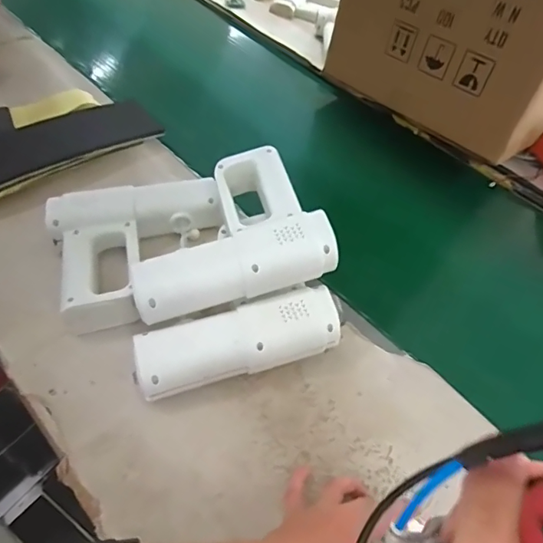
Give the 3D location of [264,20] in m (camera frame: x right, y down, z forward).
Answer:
(-0.018, -0.602, 1.122)

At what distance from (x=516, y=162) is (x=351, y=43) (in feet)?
1.145

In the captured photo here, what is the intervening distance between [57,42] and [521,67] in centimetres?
236.1

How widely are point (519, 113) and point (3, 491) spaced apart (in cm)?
124.7

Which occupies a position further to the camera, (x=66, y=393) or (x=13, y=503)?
(x=13, y=503)

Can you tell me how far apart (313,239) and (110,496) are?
305 millimetres

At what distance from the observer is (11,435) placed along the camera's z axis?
875 millimetres

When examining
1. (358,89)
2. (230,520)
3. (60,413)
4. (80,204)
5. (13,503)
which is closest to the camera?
(230,520)

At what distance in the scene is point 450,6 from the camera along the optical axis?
2.228 ft

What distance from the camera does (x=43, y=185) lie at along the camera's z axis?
63.6cm

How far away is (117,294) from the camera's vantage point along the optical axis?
495mm

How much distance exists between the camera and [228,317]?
46.2 centimetres

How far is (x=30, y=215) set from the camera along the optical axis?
24.71 inches

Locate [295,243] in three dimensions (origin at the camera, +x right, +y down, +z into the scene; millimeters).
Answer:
(24, -28, 473)

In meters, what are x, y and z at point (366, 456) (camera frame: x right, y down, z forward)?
(0.094, 0.183, 0.460)

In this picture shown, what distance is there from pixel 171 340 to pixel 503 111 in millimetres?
586

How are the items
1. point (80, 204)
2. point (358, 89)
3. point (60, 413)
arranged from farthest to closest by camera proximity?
point (358, 89) > point (80, 204) > point (60, 413)

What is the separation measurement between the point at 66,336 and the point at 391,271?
2.099 ft

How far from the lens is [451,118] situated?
74.9 cm

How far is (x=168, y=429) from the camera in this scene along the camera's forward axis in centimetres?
45.2

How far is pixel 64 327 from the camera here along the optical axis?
49.6 centimetres

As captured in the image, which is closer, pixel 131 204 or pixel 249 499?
pixel 249 499
